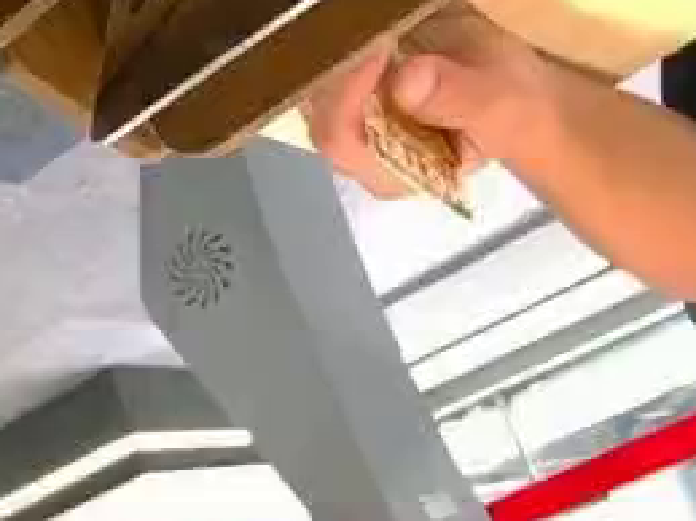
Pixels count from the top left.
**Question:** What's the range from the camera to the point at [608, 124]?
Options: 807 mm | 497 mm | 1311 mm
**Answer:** 497 mm

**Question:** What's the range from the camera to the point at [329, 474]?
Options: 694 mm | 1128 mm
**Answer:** 1128 mm

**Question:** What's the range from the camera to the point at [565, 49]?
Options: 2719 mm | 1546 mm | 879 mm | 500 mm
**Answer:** 500 mm

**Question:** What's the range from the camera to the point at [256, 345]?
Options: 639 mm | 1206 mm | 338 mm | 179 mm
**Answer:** 1206 mm

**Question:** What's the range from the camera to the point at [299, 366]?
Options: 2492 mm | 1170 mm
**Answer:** 1170 mm

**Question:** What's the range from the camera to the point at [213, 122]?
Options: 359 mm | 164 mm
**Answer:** 164 mm

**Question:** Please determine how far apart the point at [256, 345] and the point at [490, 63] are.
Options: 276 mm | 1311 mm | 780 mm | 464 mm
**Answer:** 780 mm

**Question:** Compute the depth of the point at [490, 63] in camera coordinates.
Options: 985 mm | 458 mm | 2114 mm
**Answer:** 458 mm

